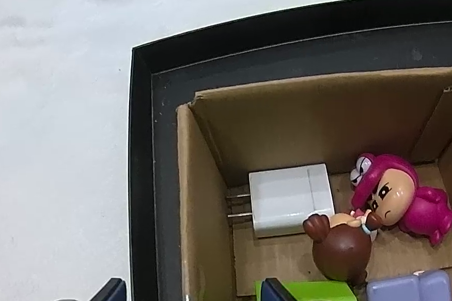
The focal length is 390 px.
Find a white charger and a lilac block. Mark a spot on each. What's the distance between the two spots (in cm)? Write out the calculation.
White charger: at (286, 196), depth ~ 20.4 cm
Lilac block: at (426, 292), depth ~ 14.7 cm
Gap in the image plane ~ 7.0 cm
Depth gap = 20.4 - 14.7 = 5.7 cm
Straight-line distance = sqrt(gap in the image plane**2 + depth gap**2) = sqrt(7.0**2 + 5.7**2) = 9.0 cm
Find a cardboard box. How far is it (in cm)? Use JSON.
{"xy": [450, 120], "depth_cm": 16.1}
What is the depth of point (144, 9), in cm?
34.7
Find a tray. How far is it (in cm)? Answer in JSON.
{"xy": [312, 43], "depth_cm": 26.6}
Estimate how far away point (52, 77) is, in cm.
34.8
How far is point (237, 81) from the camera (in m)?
0.274
